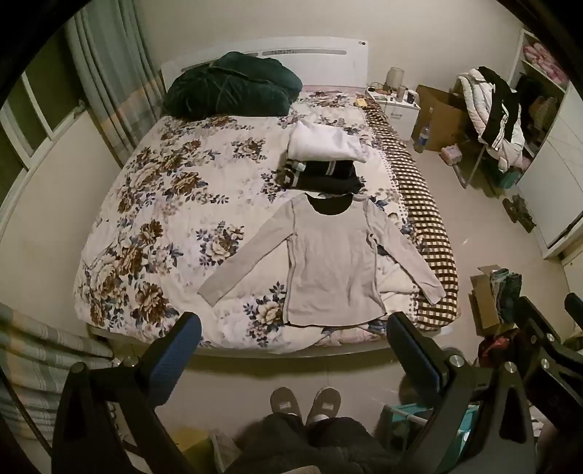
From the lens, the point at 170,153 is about 1.049 m away.
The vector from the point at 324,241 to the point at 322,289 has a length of 0.166 m.
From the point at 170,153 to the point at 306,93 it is 1.033 m.
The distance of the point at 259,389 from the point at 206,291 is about 0.675 m.
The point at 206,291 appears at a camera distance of 0.695 m.
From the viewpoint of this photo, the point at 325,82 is 1.380 m away.
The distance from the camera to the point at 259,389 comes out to 0.995 m.
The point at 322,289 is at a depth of 0.689 m.
